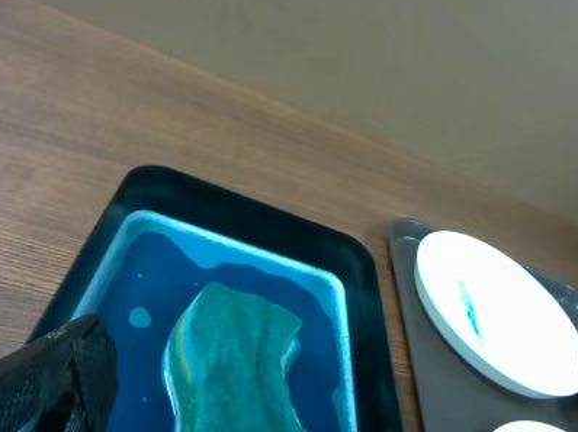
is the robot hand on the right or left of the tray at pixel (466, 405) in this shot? Left
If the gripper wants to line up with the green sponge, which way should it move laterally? Left
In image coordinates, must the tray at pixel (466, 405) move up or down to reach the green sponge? Up
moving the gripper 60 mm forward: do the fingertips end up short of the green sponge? Yes
